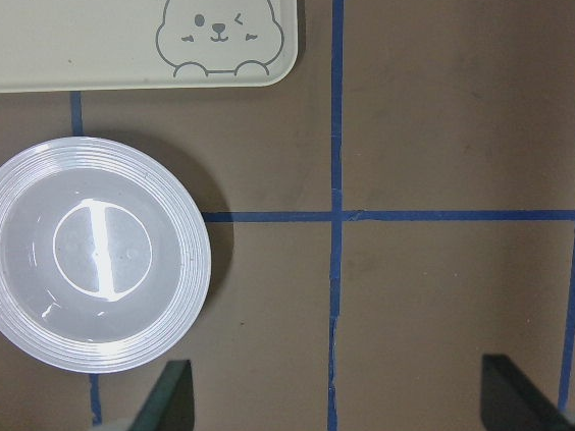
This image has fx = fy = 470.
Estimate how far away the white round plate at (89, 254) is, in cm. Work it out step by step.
Actual span ≈ 22.5 cm
Edges: (90, 138), (90, 372)
Span in pixels = 372 - 138 = 234 px
Distance = focal length × actual span / span in pixels = 470 × 22.5 / 234 = 45.2 cm
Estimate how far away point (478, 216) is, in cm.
46.0
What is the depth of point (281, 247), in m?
0.465
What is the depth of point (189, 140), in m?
0.447
